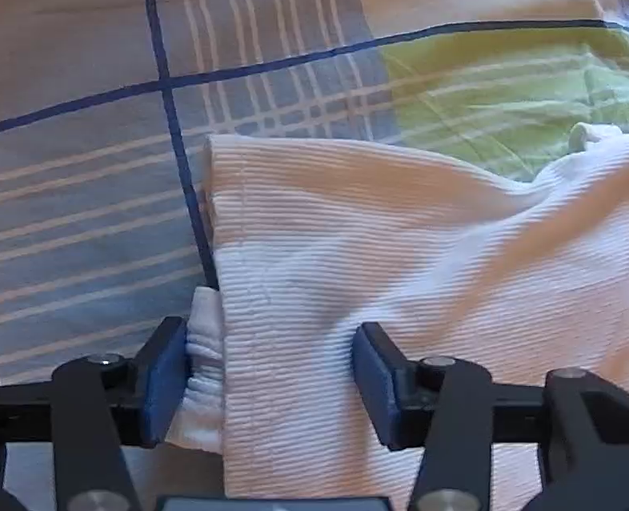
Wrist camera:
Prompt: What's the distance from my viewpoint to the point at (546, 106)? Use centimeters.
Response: Its depth is about 20.8 centimeters.

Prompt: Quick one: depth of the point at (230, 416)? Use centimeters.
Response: Estimated at 13.8 centimeters.

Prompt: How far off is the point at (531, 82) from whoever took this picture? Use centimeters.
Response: Around 20.9 centimeters.

